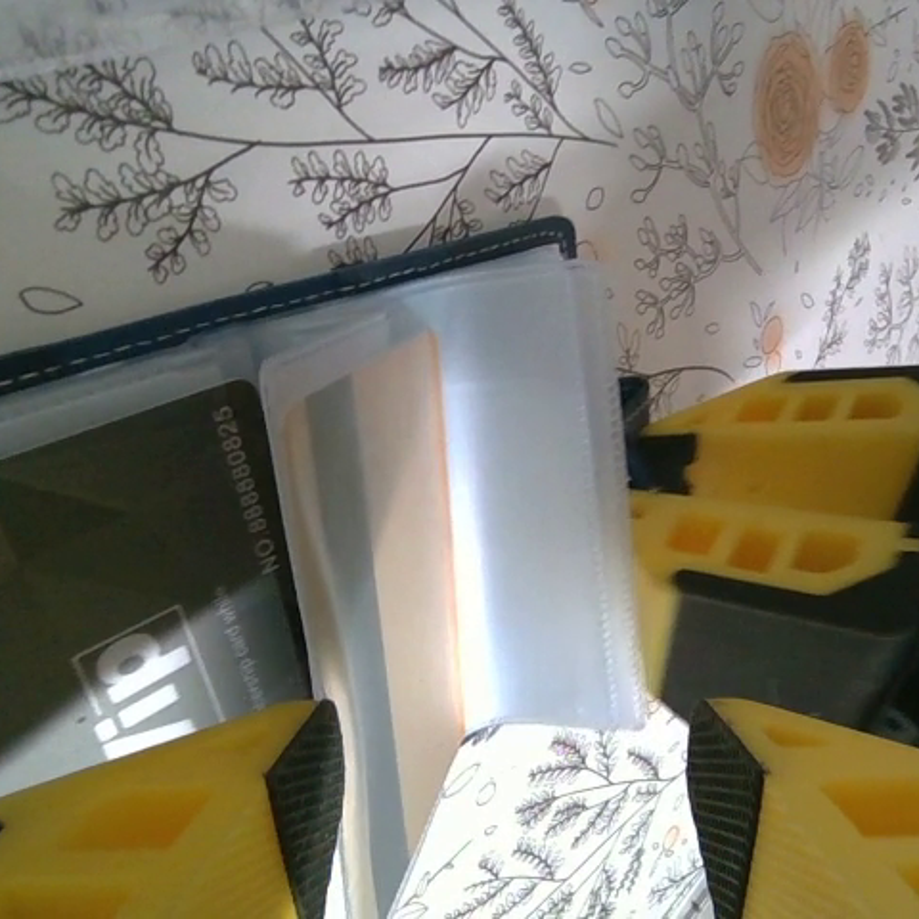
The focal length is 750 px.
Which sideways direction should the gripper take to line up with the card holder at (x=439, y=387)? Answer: left
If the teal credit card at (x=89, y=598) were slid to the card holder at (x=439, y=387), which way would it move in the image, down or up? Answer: up
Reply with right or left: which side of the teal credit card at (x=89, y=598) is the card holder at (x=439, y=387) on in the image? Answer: right
